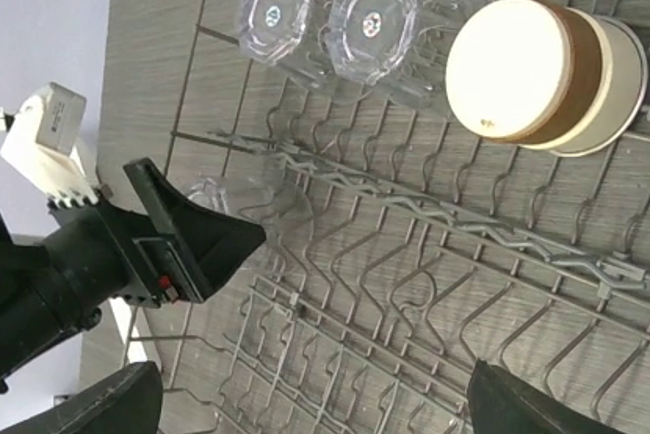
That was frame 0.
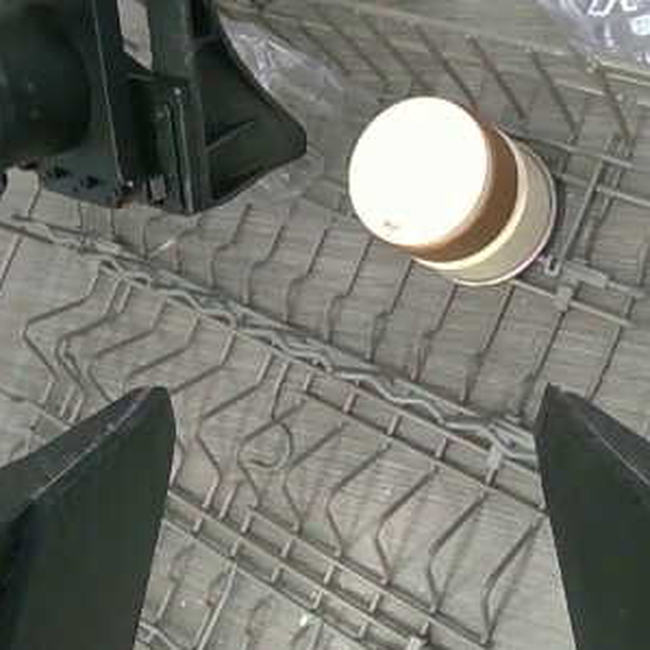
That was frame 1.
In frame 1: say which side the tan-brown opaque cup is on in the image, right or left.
right
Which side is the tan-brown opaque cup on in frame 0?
right
